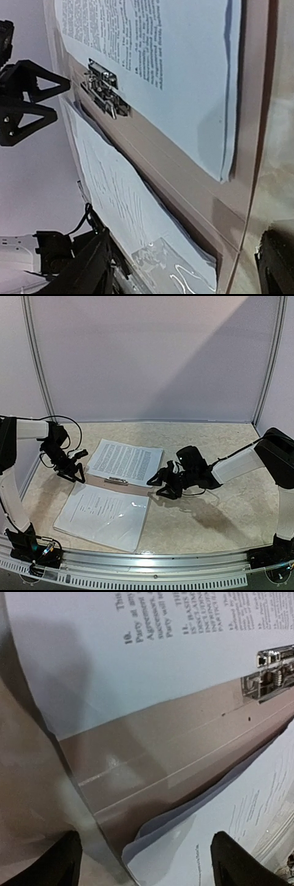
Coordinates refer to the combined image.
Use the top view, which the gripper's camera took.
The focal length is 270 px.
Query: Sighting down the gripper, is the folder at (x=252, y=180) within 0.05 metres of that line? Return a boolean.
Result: true
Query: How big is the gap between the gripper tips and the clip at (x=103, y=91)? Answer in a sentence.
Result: It's 0.158 metres.
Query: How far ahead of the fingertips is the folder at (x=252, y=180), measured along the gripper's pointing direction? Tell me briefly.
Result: 0.013 metres along the approach axis.
